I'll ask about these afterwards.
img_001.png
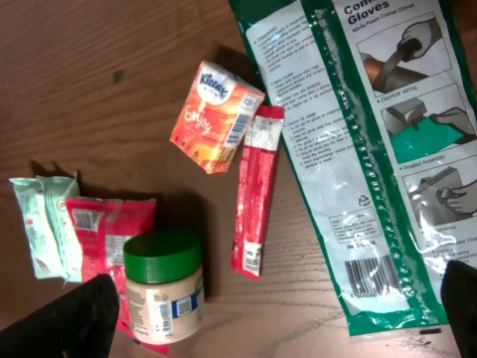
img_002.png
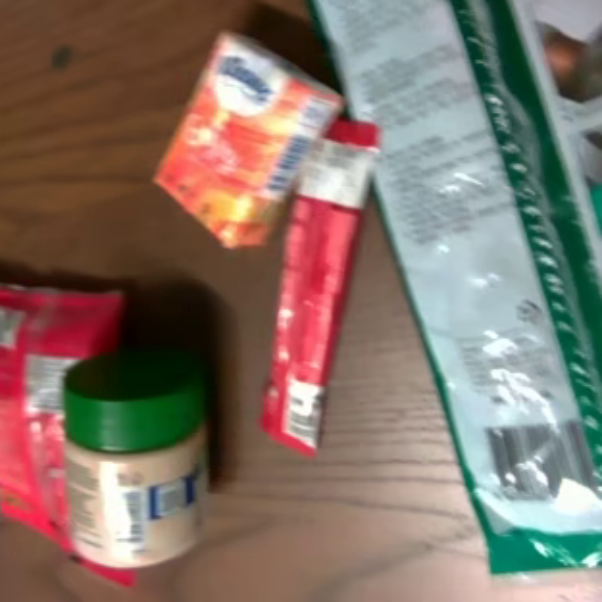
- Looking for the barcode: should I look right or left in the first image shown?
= right
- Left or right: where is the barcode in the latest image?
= right
